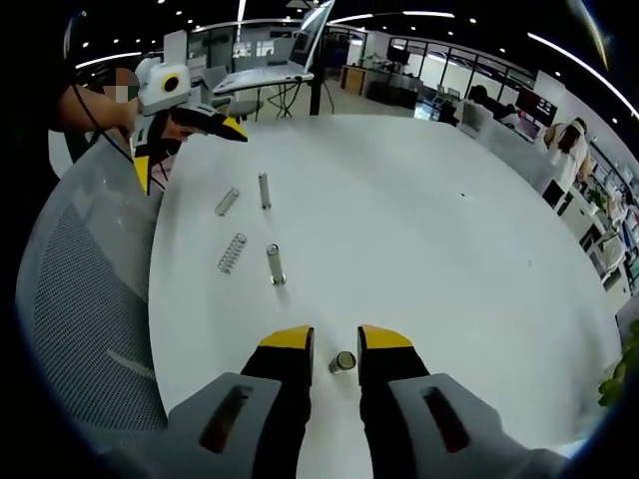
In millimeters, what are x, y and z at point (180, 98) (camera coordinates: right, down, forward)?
(-193, -180, 179)

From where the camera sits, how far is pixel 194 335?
0.558ft

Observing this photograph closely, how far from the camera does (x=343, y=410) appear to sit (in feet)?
0.471

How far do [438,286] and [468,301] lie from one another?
0.172 ft

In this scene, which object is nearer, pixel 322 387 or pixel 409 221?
pixel 322 387

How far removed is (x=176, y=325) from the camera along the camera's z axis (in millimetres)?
172

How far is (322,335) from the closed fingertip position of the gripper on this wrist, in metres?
0.078

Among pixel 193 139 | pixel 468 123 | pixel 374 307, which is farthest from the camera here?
pixel 468 123

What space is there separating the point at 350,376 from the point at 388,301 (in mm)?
95

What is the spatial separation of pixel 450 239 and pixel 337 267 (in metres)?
0.200

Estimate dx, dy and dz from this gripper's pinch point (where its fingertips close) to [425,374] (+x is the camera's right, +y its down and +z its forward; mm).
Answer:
(32, -11, -66)

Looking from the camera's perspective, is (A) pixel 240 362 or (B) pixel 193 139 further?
(B) pixel 193 139

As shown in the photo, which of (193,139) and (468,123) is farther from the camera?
(468,123)

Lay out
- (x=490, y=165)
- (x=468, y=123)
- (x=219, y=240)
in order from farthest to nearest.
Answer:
1. (x=468, y=123)
2. (x=490, y=165)
3. (x=219, y=240)

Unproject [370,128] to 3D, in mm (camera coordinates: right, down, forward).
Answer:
(136, -346, 603)

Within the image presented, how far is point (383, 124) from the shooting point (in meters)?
0.659

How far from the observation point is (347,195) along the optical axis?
0.346m

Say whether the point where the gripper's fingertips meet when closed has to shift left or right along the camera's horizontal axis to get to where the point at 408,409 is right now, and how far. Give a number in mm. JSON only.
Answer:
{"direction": "right", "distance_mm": 19}

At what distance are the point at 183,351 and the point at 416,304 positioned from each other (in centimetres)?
26.6

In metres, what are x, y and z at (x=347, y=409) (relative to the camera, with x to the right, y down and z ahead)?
(0.018, 0.158, 0.144)

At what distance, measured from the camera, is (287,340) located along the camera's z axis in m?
0.088

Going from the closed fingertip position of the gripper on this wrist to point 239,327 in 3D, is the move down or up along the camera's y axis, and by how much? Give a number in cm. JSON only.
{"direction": "down", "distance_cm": 3.1}

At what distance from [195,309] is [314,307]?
13.4 centimetres

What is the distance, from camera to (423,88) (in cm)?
405.0

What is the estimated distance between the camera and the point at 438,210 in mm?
353

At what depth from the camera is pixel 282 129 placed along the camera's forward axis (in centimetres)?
52.7

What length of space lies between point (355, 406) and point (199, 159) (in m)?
0.527
